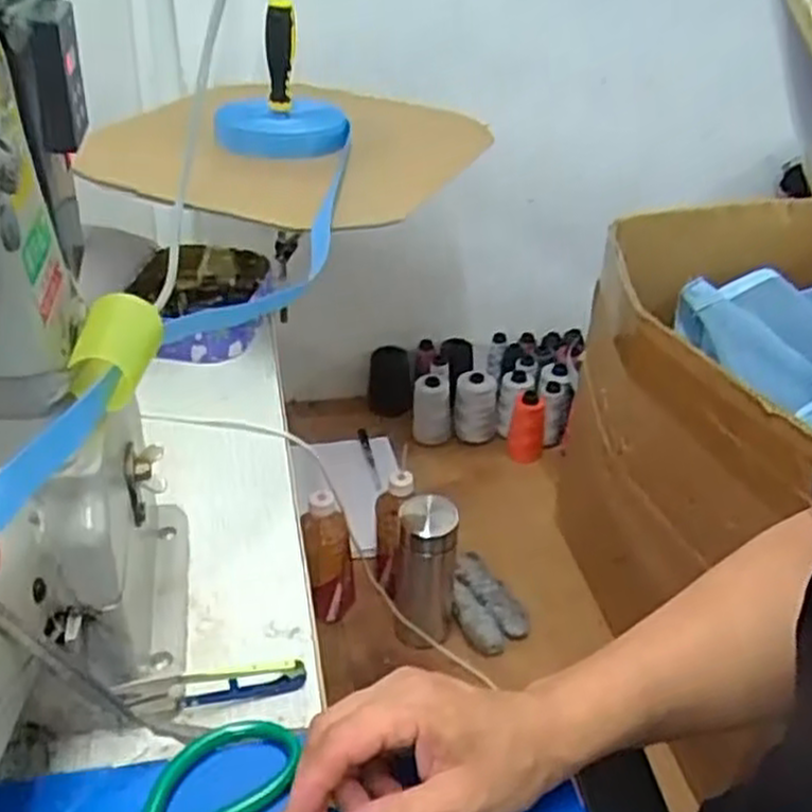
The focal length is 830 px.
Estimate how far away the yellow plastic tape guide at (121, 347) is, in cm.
43.8
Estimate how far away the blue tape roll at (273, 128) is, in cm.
84.5
